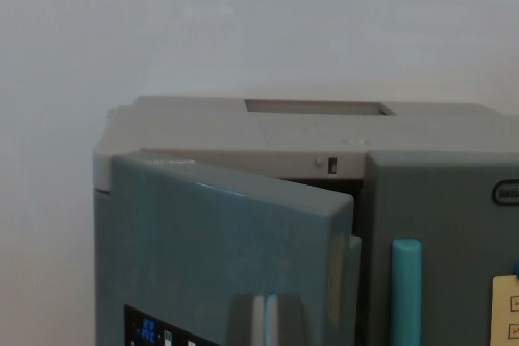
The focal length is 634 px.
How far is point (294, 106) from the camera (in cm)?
59.5
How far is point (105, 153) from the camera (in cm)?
39.6
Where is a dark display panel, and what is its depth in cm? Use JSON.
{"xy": [154, 333], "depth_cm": 38.5}
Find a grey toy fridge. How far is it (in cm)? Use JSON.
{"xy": [307, 135], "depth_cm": 47.8}
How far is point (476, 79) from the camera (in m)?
0.62
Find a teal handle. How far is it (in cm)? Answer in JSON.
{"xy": [407, 299], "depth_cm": 42.5}
